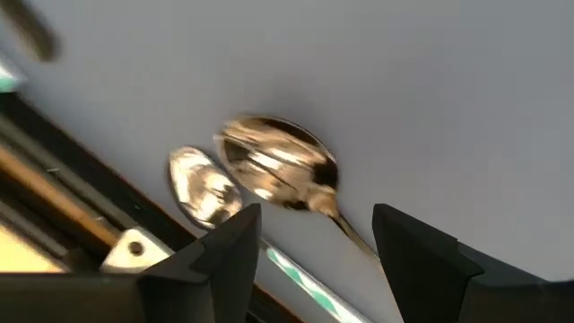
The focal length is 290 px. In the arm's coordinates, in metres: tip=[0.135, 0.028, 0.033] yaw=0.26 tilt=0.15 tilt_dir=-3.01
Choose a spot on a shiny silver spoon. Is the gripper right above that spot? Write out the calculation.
Shiny silver spoon: pixel (278, 160)
Spot straight below the gripper: (321, 184)
Offset right in the picture ~ -0.019 m
Offset up in the picture ~ 0.013 m
Picture right, in the arm's axes = (cos(yaw), sin(yaw)) = (cos(0.26), sin(0.26)) = (0.966, 0.257)
Picture up, in the arm's axes = (-sin(yaw), cos(yaw)) = (-0.257, 0.966)
Move = offset right * picture right + offset up * picture up = -0.019 * (0.966, 0.257) + 0.013 * (-0.257, 0.966) = (-0.022, 0.008) m
New position = tip + move = (0.135, 0.028) + (-0.022, 0.008) = (0.113, 0.036) m
Length of the move = sqrt((-0.022)**2 + 0.008**2) = 0.023 m
Lined up (within 0.02 m)? 0.023 >= 0.02, so no
